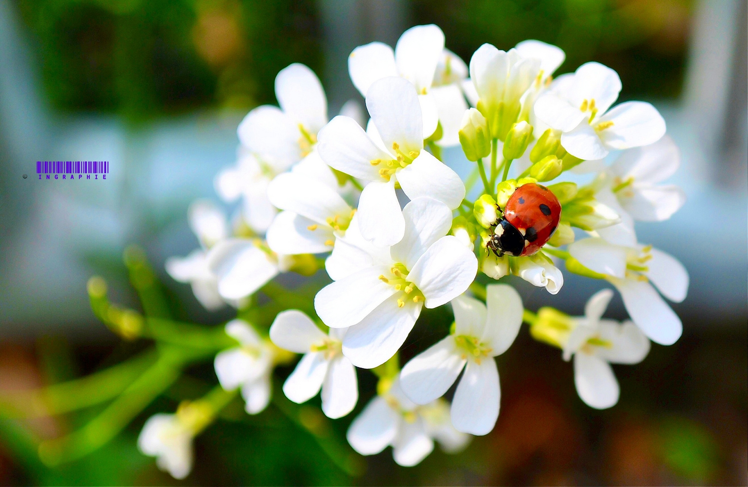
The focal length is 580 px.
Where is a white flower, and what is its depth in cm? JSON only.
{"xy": [396, 284], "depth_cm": 4.1}
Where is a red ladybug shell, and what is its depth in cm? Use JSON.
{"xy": [533, 214], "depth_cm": 4.0}
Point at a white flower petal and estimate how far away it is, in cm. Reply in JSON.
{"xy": [307, 198], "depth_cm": 4.4}
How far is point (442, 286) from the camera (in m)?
0.039
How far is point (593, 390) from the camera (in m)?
0.050
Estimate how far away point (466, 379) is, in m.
0.043
